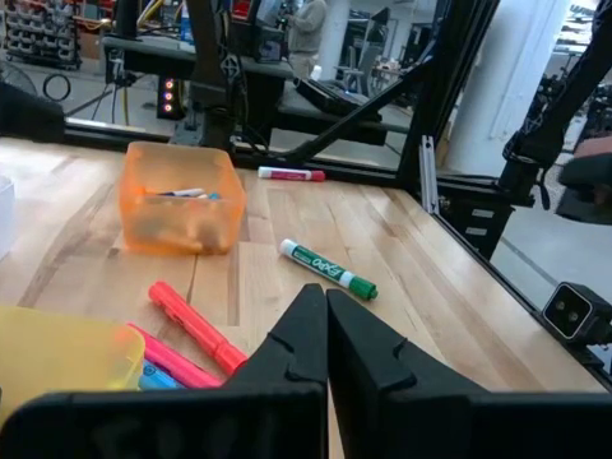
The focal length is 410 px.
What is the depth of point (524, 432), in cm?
3.7
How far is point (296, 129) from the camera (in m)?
1.031
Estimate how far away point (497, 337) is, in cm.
39.8
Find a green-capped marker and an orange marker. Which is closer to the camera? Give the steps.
Green-capped marker: pixel (327, 268), depth ≈ 44.3 cm
Orange marker: pixel (165, 297), depth ≈ 35.0 cm
Compare the depths: 35.0 < 44.3
Closer: orange marker
